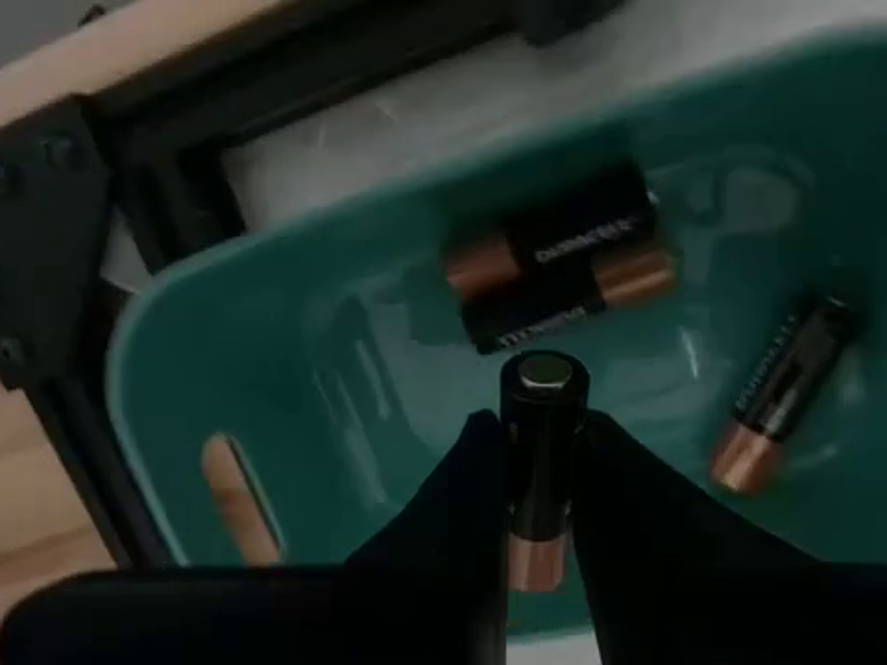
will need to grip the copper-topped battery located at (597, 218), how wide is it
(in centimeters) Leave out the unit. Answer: 1.4
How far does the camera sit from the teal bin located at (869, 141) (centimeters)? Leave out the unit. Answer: 10.9
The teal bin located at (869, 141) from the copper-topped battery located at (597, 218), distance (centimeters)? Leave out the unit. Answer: 5.2
